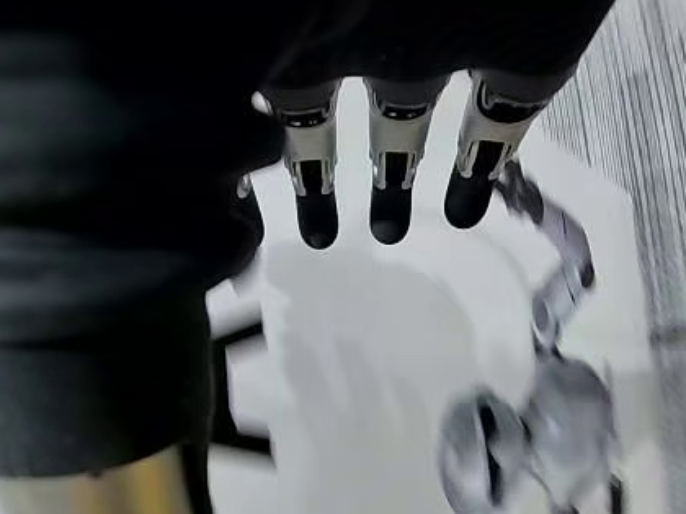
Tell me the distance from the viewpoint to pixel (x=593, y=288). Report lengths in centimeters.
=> About 52.4 cm.
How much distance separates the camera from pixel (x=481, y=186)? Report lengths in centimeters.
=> About 14.9 cm.
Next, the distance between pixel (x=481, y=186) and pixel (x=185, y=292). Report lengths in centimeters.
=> About 11.0 cm.
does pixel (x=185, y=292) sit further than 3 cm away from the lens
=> Yes.
